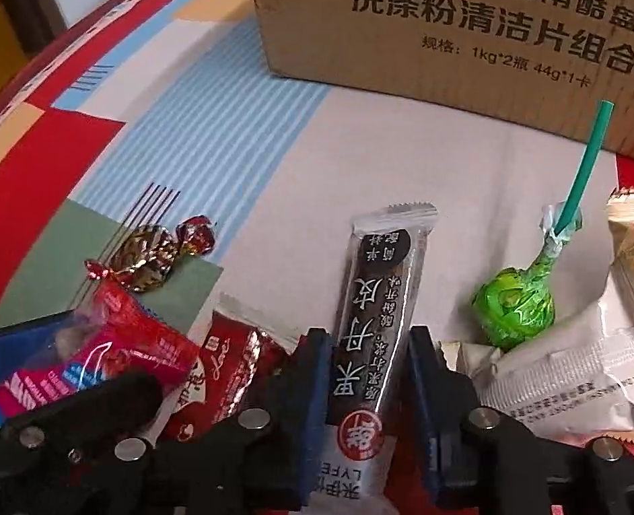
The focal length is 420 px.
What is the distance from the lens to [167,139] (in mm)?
199

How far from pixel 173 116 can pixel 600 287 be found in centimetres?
21.7

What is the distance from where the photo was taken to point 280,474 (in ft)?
0.235

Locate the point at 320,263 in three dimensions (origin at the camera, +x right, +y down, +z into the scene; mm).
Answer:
(1, 2, 150)

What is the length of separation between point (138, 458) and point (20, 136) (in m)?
0.270

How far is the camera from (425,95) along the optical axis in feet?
0.586

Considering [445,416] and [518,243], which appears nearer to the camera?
[445,416]

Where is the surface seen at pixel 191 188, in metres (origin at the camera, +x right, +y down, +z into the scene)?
(-0.057, -0.030, 0.178)

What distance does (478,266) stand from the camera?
0.139 m

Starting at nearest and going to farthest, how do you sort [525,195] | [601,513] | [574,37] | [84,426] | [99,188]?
[601,513]
[84,426]
[574,37]
[525,195]
[99,188]

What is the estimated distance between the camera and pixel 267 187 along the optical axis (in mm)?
171

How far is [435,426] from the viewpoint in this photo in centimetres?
8.1

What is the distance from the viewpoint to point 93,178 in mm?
194

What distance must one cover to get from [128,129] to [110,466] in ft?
0.631

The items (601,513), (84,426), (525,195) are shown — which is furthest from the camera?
(525,195)

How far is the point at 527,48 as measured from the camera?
13.2 centimetres

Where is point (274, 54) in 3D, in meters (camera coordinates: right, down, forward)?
(-0.024, -0.102, 0.192)

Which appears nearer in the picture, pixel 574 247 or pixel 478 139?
pixel 574 247

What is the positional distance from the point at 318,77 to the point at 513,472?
19.0cm

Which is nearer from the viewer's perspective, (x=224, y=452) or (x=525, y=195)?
(x=224, y=452)

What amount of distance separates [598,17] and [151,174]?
203 millimetres

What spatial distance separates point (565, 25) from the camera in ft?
0.376

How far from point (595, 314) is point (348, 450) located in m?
0.073
